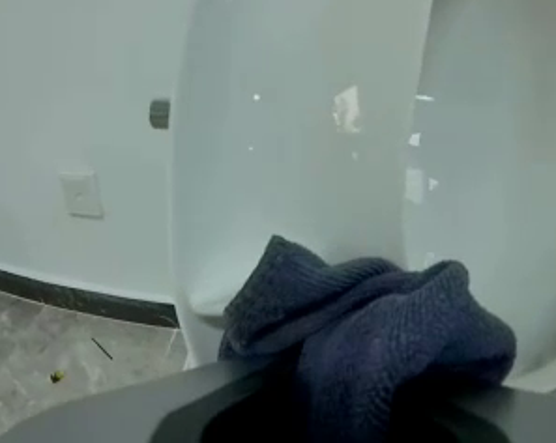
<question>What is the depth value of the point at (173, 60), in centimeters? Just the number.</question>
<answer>39.5</answer>
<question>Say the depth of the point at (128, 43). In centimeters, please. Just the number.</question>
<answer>38.4</answer>
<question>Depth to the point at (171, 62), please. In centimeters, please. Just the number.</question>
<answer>39.7</answer>
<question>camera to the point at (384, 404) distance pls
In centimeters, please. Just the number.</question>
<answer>6.9</answer>
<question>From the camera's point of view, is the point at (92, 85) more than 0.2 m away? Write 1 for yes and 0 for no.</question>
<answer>1</answer>
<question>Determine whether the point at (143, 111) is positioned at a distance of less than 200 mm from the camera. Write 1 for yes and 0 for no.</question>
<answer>0</answer>
